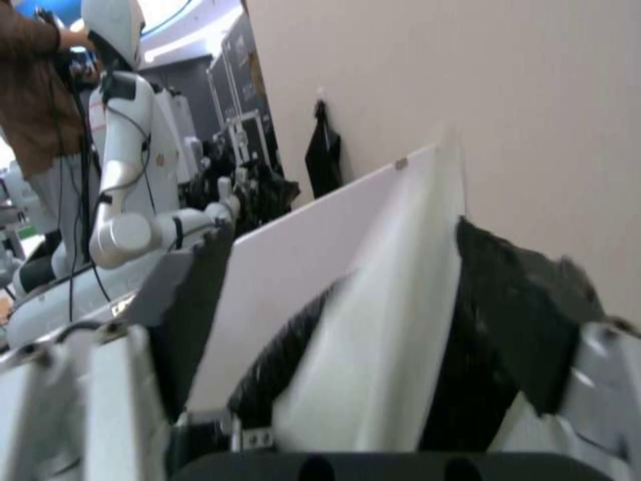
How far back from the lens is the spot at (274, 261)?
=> 68.3 cm
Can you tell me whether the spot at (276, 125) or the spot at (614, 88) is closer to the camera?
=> the spot at (614, 88)
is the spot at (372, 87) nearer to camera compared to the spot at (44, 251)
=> yes
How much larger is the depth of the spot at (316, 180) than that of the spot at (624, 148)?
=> 78.4 cm
